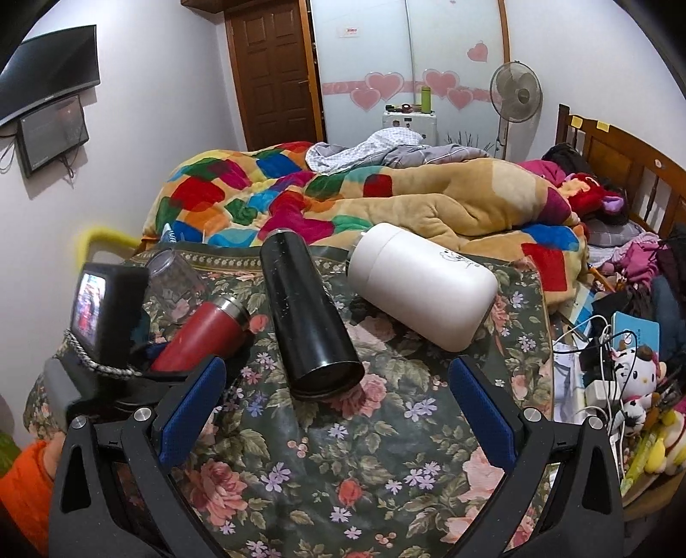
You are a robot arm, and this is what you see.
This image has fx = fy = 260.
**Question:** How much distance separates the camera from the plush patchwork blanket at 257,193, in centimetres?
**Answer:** 79

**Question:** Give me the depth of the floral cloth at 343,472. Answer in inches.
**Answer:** 7

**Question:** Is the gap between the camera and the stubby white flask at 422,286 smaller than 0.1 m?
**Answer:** nope

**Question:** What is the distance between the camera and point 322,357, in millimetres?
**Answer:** 184

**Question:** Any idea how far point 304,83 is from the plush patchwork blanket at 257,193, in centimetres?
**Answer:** 200

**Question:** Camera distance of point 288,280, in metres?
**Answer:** 0.25

